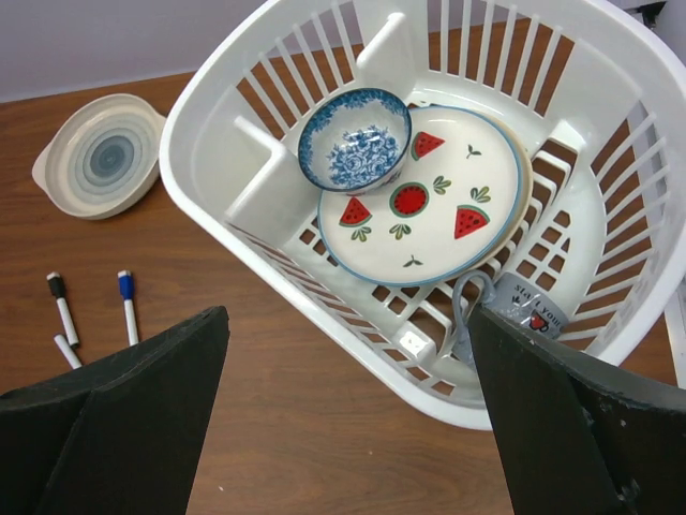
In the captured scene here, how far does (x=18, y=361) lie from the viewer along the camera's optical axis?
0.536 m

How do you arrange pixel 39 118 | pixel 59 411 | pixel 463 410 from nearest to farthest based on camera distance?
pixel 59 411
pixel 463 410
pixel 39 118

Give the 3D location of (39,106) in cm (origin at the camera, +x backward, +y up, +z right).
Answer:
(-66.3, 25.0, -49.7)

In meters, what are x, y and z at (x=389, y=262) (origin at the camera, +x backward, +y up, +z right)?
(-0.408, 0.002, 0.037)

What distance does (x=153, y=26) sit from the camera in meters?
0.542

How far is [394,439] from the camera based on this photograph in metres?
0.413

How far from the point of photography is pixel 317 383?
44.5 centimetres

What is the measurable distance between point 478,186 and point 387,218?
3.69 inches

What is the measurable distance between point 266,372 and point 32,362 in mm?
321

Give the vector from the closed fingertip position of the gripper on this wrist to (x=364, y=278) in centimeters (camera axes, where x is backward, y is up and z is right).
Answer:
(-25.6, 0.4, 1.4)

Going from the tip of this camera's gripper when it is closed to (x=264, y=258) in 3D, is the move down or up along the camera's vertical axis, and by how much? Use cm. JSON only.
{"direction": "up", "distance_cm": 2.3}

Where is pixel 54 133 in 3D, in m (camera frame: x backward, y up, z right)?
(-0.638, 0.200, -0.456)

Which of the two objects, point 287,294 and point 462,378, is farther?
point 462,378

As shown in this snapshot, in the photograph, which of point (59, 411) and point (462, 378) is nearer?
point (59, 411)

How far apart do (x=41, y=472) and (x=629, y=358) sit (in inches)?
17.80

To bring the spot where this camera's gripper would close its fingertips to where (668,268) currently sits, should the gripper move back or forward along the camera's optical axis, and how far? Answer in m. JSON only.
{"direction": "forward", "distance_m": 0.107}

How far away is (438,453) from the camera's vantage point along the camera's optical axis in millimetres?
401

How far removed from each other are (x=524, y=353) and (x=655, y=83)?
0.307 m

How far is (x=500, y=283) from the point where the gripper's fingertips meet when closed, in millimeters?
257

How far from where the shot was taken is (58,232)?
1.908ft

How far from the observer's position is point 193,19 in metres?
0.532

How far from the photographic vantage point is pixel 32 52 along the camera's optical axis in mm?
589

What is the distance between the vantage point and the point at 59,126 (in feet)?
2.098

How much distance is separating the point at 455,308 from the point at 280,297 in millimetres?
205

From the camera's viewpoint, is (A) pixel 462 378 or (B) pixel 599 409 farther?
(A) pixel 462 378

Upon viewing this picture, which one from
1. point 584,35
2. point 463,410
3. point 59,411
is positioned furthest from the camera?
point 584,35

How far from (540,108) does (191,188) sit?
14.46 inches
